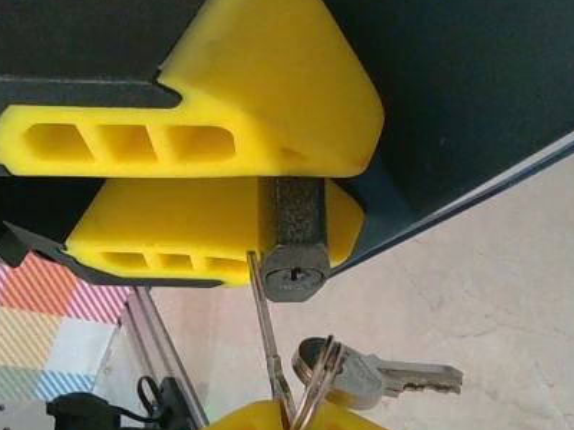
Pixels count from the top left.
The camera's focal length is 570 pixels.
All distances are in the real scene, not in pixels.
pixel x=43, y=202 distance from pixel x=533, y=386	24.5 cm
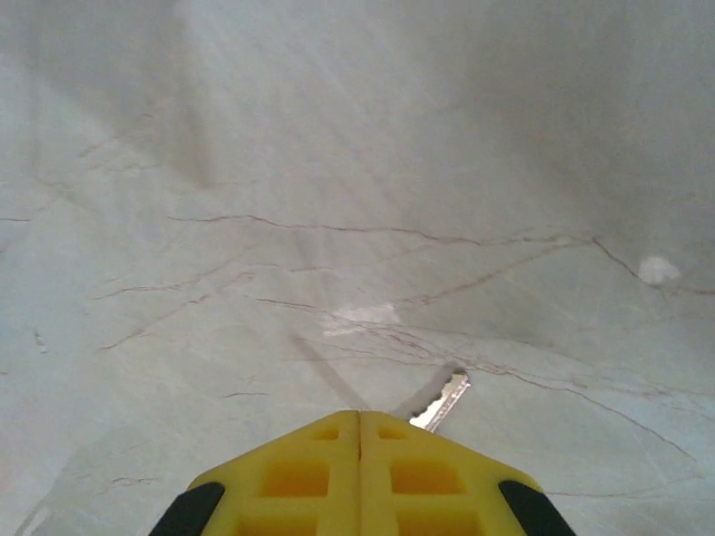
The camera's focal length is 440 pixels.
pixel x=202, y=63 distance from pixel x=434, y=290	7.5 cm
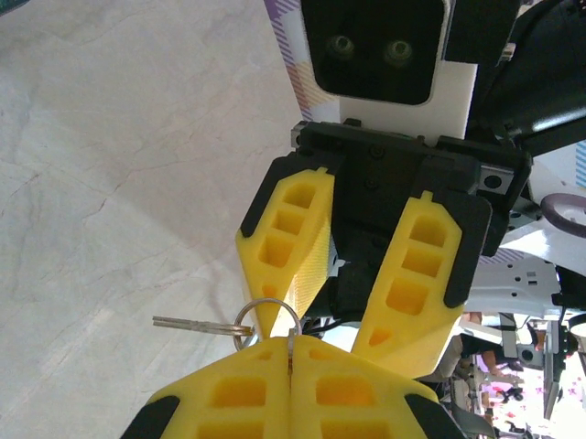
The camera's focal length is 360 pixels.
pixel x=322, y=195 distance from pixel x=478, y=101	11.3 cm
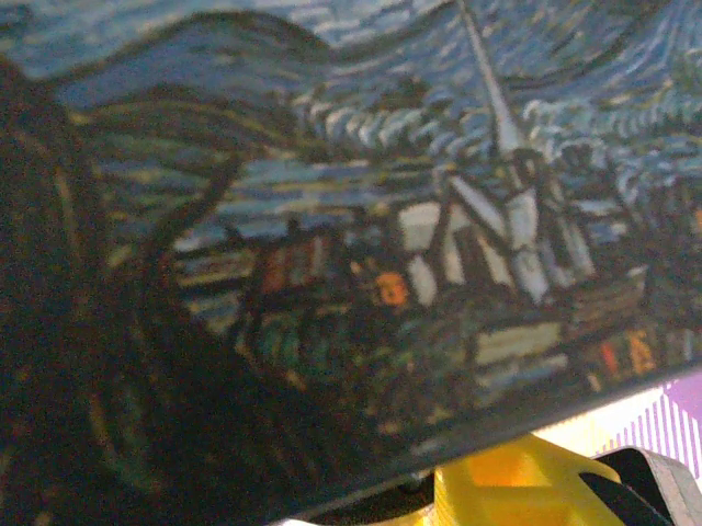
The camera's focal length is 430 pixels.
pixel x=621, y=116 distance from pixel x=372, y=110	4.2 cm
